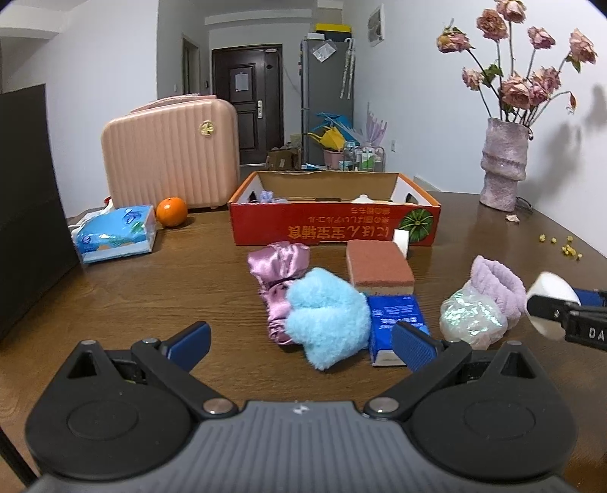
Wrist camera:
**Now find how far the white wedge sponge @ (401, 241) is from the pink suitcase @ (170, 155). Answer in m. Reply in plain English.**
Taking depth into account, the pink suitcase @ (170, 155) and the white wedge sponge @ (401, 241) are 0.460 m apart.

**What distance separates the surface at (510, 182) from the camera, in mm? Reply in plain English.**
In this image, the depth of the surface at (510, 182) is roughly 571 mm.

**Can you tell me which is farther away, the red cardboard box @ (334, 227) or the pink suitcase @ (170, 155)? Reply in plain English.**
Of the red cardboard box @ (334, 227) and the pink suitcase @ (170, 155), the one farther from the camera is the pink suitcase.

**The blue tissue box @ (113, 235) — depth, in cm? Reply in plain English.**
The blue tissue box @ (113, 235) appears at a camera distance of 38.0 cm.

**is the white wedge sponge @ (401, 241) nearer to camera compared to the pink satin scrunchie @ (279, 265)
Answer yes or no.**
No.

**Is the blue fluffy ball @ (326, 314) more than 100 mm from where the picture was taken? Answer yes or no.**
Yes.

